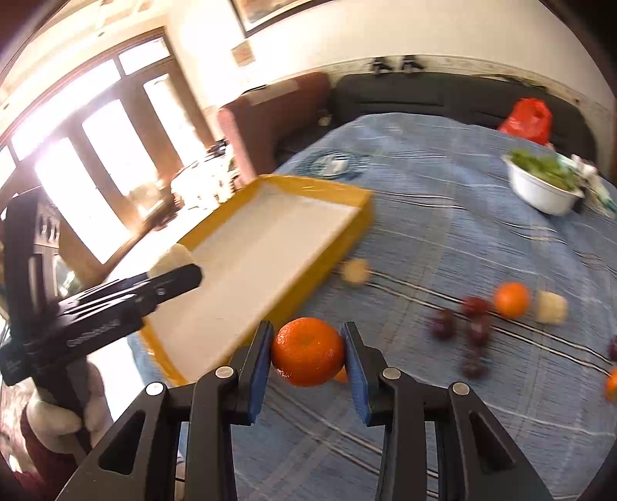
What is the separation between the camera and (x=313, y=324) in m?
0.11

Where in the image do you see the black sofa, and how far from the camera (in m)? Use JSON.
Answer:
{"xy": [444, 96], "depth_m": 0.943}

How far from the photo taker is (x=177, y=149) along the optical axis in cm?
260.5

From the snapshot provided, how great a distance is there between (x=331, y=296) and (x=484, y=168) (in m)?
0.38

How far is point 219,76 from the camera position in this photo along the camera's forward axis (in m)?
2.04

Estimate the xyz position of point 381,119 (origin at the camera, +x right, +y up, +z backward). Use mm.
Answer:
(222, 426, -566)

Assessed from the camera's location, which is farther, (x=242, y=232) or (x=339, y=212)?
(x=242, y=232)

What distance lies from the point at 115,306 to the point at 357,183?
1.284ft

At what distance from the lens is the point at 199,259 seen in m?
0.35

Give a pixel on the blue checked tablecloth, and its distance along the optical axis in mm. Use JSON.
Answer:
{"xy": [444, 216], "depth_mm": 278}

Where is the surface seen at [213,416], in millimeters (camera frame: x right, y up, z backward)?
(-27, -44, -55)

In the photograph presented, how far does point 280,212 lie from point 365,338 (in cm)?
25.1

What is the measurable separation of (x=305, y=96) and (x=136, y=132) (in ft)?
7.47

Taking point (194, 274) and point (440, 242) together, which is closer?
point (194, 274)

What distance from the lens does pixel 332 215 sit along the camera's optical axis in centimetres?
34.2

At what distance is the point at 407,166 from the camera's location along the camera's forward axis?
14.96 inches

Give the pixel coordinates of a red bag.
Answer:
(528, 120)

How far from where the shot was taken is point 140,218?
252.4 cm

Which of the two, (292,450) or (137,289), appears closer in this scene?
(137,289)

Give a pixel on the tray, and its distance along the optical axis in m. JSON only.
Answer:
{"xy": [328, 193], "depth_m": 0.347}

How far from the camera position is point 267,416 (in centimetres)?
17.7
